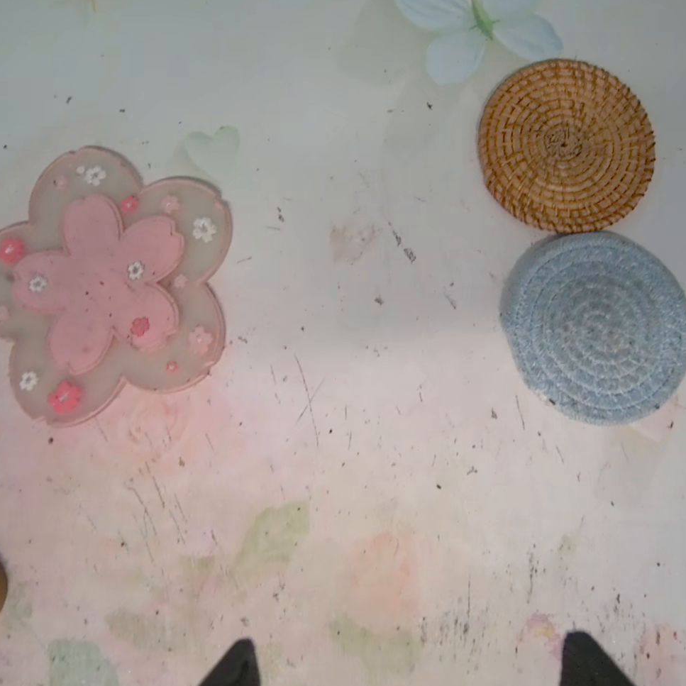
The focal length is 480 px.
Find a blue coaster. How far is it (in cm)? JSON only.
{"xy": [596, 338], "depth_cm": 28.1}
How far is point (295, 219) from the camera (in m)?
0.297
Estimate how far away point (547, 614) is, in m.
0.260
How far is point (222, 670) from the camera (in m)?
0.084
